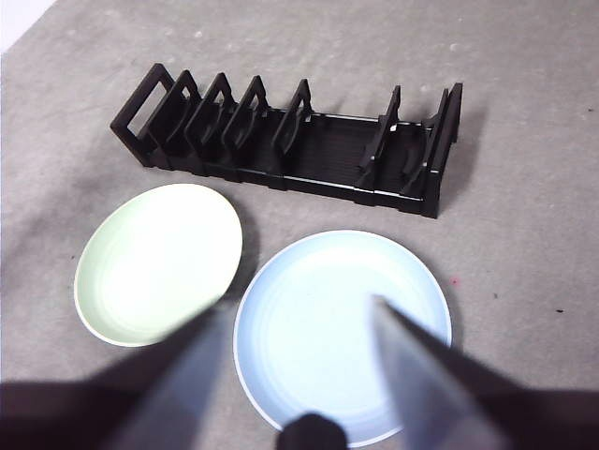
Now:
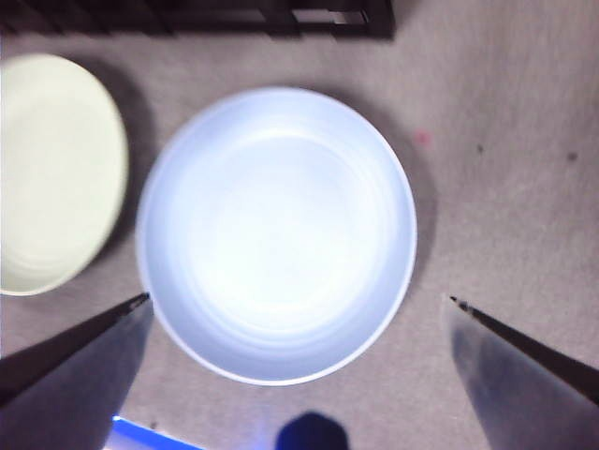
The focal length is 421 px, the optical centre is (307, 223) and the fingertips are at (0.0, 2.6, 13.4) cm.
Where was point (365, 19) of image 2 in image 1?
[421, 199]
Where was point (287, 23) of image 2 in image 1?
[369, 195]
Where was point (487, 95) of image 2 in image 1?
[500, 262]
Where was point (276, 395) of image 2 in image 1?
out of view
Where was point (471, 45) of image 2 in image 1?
[489, 230]
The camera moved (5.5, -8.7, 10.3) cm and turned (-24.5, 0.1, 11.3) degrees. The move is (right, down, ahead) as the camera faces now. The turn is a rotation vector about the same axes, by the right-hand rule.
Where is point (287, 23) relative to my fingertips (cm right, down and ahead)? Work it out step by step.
In image 1: (369, 195)
Lens distortion: small
Corrected for the turn = (369, 195) rotated by (24.5, -0.1, -11.3) degrees = (350, -17)
Parallax in x = 350 - 287 = 63 px
Pixels from centre = 350 - 307 = 43 px
Depth = (focal length × move right - pixels from centre × move ahead) / parallax = (421 × 5.5 - 43 × 10.3) / 63 = (2315.5 - 442.9) / 63 = 1872.6 / 63 = 29.7 cm
Right of the camera ≈ -1.4 cm
Down from the camera ≈ -14.0 cm
From the fingertips = (right, down, depth) - fingertips = (-1.4, -14.0, 29.7) - (0.0, 2.6, 13.4) = (-1.4, -16.6, 16.3) cm
Between the fingers? no
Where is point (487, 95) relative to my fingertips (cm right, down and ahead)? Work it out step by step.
In image 1: (500, 262)
Lens distortion: small
Corrected for the turn = (500, 262) rotated by (24.5, -0.1, -11.3) degrees = (499, 34)
Parallax in y = 34 - 95 = -61 px
Pixels from centre = 34 - 223 = -189 px
Depth = (focal length × move down - pixels from centre × move ahead) / parallax = (421 × (-8.7) - (-189) × 10.3) / (-61) = (-3662.7 - (-1946.7)) / (-61) = -1716 / (-61) = 28.1 cm
Right of the camera = (x - centre x) × depth / focal length = (487 - 307) × 28.1 / 421 = 12.0 cm
Down from the camera = (y - centre y) × depth / focal length = (95 - 223) × 28.1 / 421 = -8.5 cm
From the fingertips = (right, down, depth) - fingertips = (12.0, -8.5, 28.1) - (0.0, 2.6, 13.4) = (12.0, -11.1, 14.7) cm
Between the fingers? no
